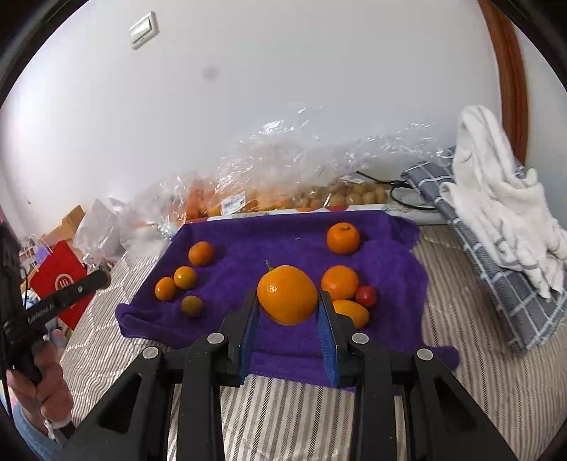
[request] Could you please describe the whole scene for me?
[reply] A purple cloth with orange, brownish and red round fruits on it is spread over a striped cover, with black gripper fingers reaching in from the bottom. Behind it are clear plastic bags, some holding more round items, against a pale wall. A white cloth and a checked fabric lie on the right, and a person's hand is visible at the left edge.
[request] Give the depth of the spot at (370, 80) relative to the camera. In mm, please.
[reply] 301
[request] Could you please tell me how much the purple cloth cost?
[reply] I can't tell its price from the photo.
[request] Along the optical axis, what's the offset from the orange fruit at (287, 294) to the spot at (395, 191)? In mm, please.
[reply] 223
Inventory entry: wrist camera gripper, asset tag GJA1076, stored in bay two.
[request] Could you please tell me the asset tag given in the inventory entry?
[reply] GJA1076
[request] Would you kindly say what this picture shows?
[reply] It shows a gripper over a bed or similar surface with a striped cover, where several round fruits lie on a purple cloth.
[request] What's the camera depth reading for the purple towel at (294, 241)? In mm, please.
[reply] 312
